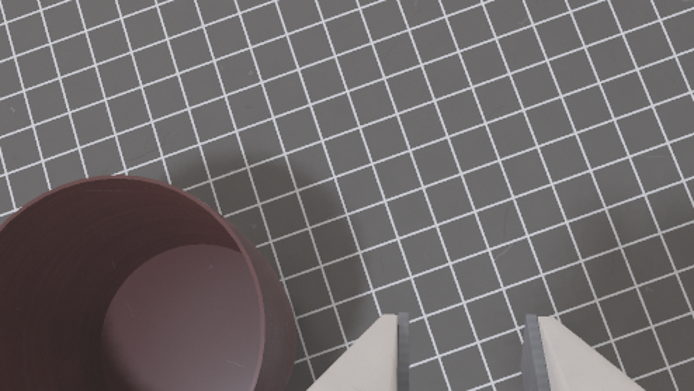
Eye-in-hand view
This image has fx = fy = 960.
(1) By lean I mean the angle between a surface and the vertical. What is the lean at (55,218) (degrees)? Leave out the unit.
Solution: 3
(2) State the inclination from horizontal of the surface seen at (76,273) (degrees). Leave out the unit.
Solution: 83
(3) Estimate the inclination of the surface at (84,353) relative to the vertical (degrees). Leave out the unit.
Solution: 10
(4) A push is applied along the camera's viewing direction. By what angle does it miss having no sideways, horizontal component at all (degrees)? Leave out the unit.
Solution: 13
